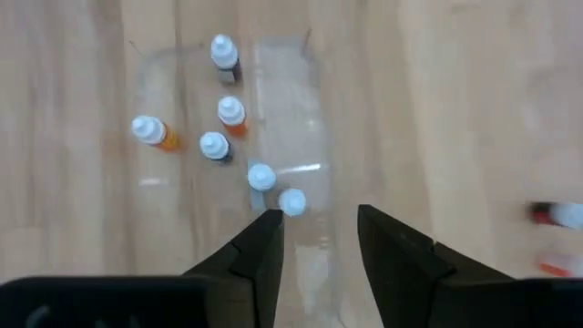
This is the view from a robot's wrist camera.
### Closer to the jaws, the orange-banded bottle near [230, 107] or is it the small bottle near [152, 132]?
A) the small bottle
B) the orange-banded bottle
B

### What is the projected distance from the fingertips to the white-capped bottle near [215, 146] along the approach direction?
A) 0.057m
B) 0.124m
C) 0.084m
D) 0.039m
C

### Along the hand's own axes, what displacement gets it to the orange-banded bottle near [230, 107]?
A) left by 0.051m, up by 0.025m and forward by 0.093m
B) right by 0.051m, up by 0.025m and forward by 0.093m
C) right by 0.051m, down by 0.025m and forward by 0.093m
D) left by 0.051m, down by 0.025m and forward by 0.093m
A

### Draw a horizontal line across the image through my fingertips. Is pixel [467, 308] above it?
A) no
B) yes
A

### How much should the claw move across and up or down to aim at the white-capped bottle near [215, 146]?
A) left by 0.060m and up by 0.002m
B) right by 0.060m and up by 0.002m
A

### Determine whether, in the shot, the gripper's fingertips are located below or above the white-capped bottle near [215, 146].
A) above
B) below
B

